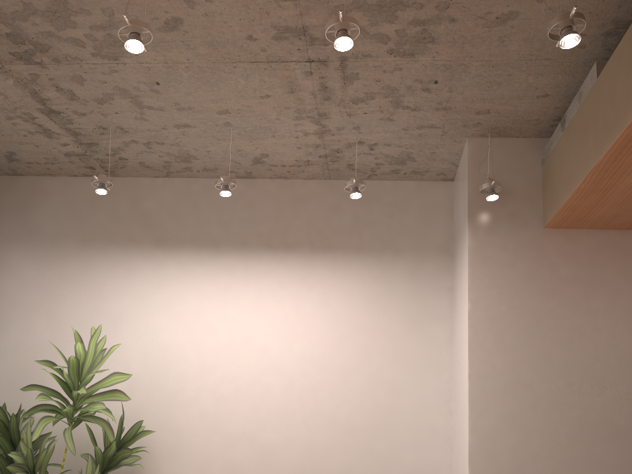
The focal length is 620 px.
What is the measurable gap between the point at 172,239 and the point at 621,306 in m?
3.15

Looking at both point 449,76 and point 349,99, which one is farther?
point 349,99

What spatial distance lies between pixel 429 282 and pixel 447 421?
0.99 m

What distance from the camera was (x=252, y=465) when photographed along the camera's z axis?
13.9 ft

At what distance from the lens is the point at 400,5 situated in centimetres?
290

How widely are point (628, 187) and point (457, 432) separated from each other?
1.82 meters

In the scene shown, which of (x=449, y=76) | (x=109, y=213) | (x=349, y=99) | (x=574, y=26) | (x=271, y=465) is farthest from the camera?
(x=109, y=213)

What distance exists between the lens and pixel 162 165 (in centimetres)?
475

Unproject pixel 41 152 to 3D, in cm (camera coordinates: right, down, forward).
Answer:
(-204, -62, 464)

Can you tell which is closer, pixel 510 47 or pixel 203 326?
pixel 510 47

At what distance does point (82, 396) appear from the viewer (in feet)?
12.5

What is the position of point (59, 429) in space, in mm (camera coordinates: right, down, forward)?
(-1883, 1409, 4426)

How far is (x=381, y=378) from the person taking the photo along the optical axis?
4330 mm

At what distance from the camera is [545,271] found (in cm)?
375

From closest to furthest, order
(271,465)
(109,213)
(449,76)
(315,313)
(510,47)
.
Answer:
1. (510,47)
2. (449,76)
3. (271,465)
4. (315,313)
5. (109,213)

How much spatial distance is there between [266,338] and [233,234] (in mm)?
851

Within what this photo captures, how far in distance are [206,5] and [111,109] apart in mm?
1288

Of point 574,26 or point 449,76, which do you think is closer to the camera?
point 574,26

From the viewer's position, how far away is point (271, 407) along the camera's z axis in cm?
434

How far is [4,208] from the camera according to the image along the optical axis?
502cm

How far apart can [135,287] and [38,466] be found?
1.52 m

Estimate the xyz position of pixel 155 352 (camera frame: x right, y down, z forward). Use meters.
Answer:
(-1.19, 0.86, 4.54)

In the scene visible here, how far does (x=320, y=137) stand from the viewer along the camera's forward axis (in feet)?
13.7
